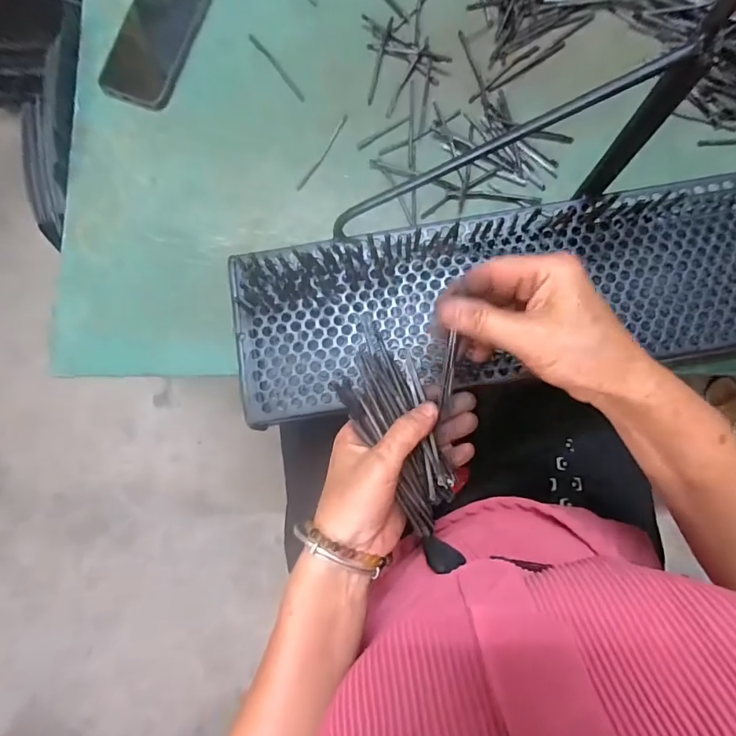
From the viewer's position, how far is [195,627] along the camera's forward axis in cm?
107.9

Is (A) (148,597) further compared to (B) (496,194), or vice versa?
(A) (148,597)

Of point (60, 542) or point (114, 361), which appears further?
point (60, 542)

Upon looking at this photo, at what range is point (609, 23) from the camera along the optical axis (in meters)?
0.473

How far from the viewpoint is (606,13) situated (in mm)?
475

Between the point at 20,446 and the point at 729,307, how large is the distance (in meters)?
1.397

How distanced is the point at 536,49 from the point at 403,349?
0.377 meters

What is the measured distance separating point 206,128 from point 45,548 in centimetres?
109.1

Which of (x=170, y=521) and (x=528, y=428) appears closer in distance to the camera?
(x=528, y=428)

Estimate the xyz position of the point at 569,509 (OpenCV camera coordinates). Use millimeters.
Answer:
(187, 130, 410)

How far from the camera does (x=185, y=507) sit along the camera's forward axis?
3.587ft

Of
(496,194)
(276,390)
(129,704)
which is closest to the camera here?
(276,390)

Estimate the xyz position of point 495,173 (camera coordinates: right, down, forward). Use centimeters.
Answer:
(13.3, -20.2, 46.3)

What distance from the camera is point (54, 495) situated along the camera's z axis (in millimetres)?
1126

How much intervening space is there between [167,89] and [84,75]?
0.090m

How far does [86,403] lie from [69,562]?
0.378 metres

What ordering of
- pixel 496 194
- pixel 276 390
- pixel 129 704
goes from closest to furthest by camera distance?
pixel 276 390 < pixel 496 194 < pixel 129 704

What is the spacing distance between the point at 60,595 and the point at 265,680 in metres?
1.076

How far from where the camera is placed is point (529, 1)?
1.569ft

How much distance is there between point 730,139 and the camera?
0.461m

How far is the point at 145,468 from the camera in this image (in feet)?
3.713

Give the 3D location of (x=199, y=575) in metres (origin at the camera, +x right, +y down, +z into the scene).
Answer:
(-0.399, 0.492, 1.091)

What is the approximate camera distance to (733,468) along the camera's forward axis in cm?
24.9
